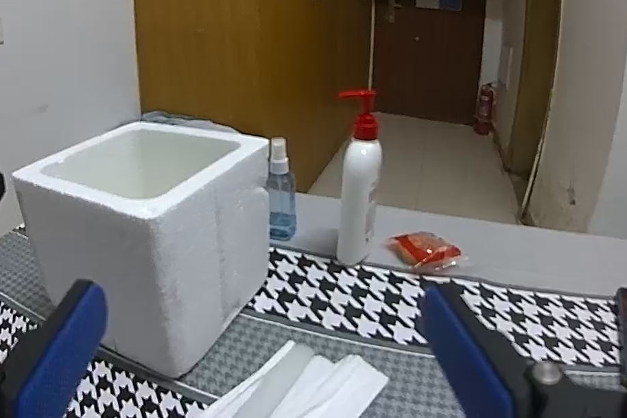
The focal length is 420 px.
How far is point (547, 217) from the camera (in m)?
1.600
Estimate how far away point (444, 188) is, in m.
2.413
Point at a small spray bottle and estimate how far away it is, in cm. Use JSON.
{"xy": [281, 193], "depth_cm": 51.9}
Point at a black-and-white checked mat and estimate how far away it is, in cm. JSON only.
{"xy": [537, 320], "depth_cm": 35.7}
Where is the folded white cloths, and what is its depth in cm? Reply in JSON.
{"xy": [297, 403], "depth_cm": 28.8}
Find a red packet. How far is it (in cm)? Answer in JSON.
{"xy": [424, 250], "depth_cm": 46.1}
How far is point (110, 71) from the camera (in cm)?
160.6
